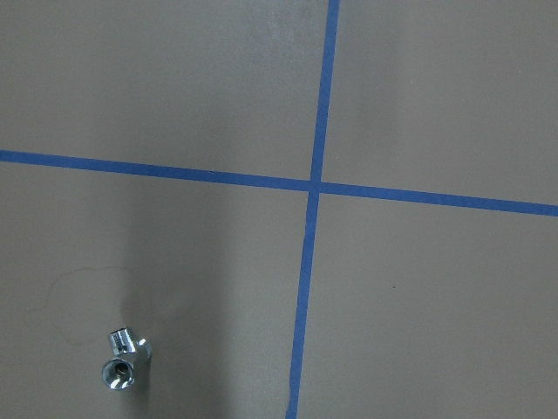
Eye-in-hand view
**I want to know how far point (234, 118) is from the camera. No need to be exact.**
Looks like 37 centimetres.

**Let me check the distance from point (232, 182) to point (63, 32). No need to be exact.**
My estimate is 20 centimetres.

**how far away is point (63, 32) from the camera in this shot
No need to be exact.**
It's roughly 36 centimetres from the lens.

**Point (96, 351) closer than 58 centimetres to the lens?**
yes

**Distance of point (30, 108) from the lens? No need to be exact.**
Roughly 36 centimetres.

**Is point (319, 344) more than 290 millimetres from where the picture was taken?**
yes

